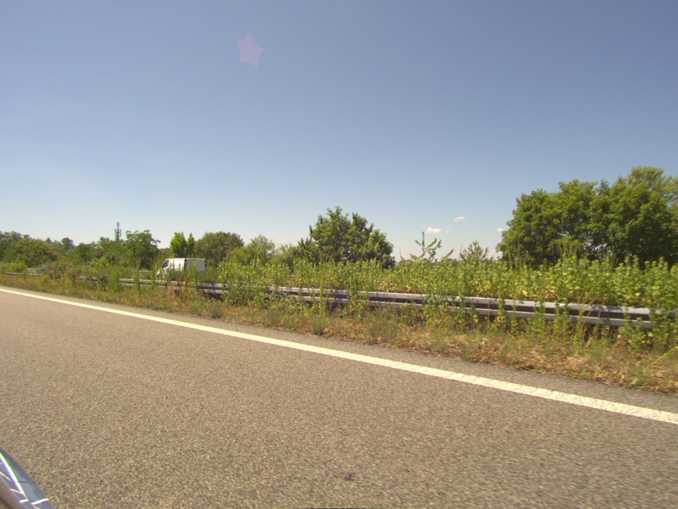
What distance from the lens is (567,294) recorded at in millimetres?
7052

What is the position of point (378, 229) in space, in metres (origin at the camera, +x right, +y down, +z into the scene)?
(4.24, -2.61, 45.79)

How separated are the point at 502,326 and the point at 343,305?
3.61 m

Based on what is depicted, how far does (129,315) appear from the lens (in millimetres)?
11438

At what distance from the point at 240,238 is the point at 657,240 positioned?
1925 inches

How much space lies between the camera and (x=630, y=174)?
1310 inches

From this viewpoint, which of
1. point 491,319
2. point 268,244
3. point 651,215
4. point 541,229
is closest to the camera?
point 491,319

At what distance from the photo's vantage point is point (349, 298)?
371 inches

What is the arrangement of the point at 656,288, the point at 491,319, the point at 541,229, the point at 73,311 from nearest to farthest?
the point at 656,288, the point at 491,319, the point at 73,311, the point at 541,229

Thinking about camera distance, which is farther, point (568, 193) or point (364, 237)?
point (364, 237)

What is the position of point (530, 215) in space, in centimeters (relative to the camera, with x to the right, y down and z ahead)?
(1346, -265, 2963)

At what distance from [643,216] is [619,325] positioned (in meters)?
23.3

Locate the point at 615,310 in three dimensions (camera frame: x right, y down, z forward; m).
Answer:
(4.06, 0.79, 6.19)

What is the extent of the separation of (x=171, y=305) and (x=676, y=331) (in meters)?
11.7

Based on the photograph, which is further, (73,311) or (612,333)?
(73,311)

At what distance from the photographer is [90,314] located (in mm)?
11754

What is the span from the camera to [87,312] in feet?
39.7

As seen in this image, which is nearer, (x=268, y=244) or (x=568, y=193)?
(x=568, y=193)

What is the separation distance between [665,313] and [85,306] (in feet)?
49.1

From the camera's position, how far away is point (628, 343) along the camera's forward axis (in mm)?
6170

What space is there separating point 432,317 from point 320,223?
38807mm

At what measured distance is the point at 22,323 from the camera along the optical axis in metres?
10.1

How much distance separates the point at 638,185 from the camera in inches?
1055
